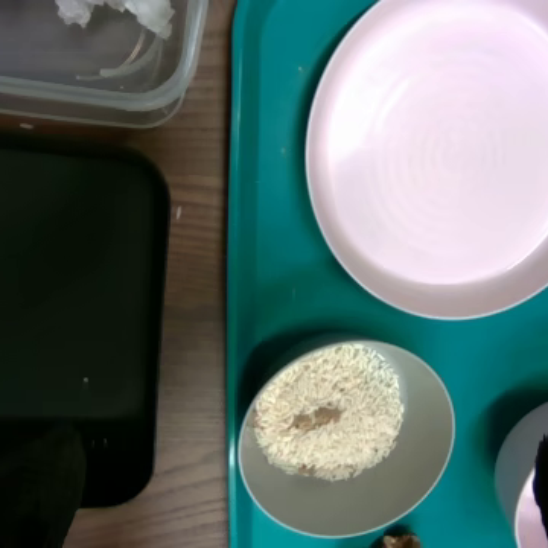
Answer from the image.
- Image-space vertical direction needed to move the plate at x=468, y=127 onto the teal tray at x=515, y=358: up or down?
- Down.
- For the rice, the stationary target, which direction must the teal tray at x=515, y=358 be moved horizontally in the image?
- Left.
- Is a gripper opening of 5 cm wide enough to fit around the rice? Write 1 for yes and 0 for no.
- 0
